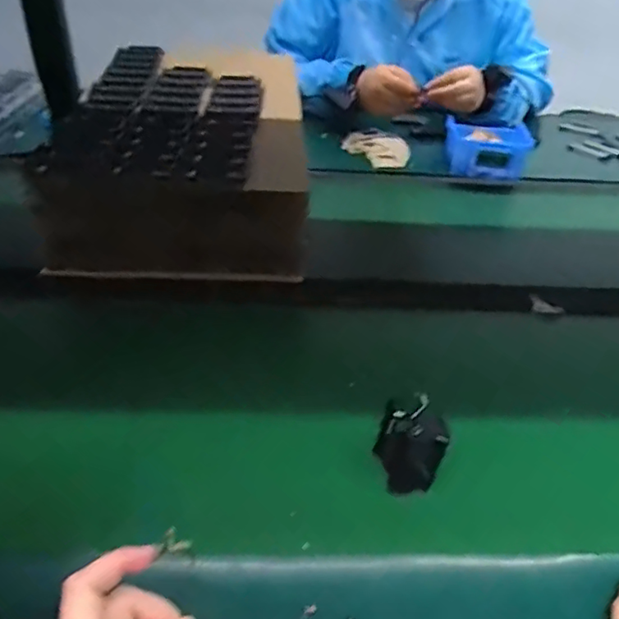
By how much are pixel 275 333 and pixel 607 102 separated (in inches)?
85.13

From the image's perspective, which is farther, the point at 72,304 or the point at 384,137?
the point at 384,137

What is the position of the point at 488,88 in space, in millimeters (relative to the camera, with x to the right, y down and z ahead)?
(334, -412, 1071)

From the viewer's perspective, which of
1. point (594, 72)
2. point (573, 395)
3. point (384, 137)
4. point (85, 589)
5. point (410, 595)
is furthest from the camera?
point (594, 72)

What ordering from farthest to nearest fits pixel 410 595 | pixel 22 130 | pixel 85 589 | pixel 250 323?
pixel 22 130
pixel 250 323
pixel 410 595
pixel 85 589

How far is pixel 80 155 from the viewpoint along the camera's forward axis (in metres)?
0.665

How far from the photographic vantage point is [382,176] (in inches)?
34.70

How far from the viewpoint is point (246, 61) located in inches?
33.95

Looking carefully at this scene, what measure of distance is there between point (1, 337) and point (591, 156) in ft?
3.268

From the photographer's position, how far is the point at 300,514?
578mm

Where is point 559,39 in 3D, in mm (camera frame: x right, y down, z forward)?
(913, -985, 2101)

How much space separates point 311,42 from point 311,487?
89.6 centimetres

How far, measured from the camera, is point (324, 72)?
1.069 m

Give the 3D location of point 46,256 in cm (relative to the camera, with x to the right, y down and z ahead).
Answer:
(-33.0, -6.6, 72.2)

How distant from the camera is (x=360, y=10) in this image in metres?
1.123

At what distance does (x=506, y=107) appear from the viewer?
43.25 inches

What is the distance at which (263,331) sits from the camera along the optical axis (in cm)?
76.7

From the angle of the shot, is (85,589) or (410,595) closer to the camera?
(85,589)

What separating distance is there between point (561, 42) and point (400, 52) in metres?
1.300

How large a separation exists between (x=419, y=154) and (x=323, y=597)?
932mm

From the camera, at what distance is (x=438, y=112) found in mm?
1082

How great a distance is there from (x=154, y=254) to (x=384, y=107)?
0.515m

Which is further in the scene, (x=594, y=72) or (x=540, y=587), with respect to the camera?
(x=594, y=72)
